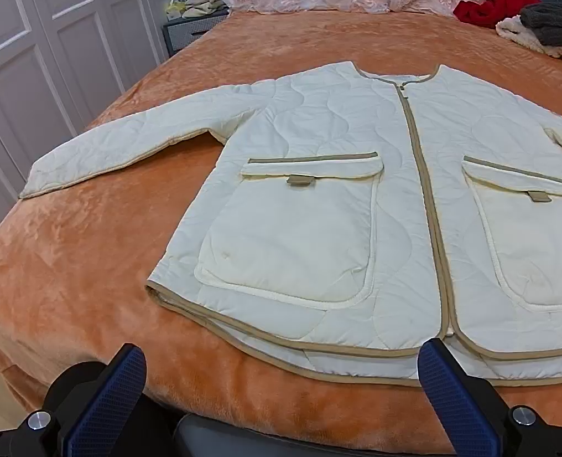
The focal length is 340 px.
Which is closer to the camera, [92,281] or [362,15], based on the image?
[92,281]

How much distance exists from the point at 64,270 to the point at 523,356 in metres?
0.473

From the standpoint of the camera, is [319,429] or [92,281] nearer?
[319,429]

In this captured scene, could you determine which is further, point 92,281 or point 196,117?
point 196,117

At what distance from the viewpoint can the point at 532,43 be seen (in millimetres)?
830

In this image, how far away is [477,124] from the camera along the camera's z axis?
43.9cm

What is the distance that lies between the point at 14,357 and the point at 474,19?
1.680m

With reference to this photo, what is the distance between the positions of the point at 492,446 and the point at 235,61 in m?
0.907

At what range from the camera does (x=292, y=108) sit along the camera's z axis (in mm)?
510

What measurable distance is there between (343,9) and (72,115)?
122.2 cm

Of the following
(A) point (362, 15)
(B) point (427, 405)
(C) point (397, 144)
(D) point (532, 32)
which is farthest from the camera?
(A) point (362, 15)

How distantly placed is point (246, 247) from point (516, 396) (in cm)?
27.0

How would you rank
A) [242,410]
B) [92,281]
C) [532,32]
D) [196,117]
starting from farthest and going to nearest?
[532,32]
[196,117]
[92,281]
[242,410]

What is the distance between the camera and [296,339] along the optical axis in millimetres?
247

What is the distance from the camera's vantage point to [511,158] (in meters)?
0.373

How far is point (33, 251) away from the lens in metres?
0.385

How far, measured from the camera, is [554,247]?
25.8cm

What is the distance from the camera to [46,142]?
111.1 cm

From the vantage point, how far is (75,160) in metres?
0.515

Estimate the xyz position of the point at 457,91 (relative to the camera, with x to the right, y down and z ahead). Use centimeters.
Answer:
(30.7, -24.5, 51.4)

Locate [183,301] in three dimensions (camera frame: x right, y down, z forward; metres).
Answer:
(-0.083, 0.061, 0.280)

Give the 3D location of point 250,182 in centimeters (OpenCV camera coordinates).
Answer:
(-3.4, -5.2, 38.6)

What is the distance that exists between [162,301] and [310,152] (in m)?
0.250
